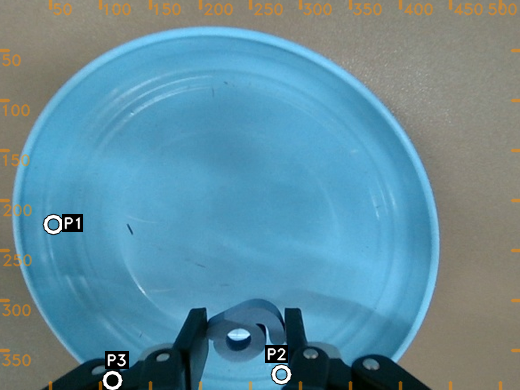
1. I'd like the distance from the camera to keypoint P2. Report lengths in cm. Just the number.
18.5
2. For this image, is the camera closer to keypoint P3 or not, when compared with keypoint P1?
Yep.
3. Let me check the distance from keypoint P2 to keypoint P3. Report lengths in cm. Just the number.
10.6
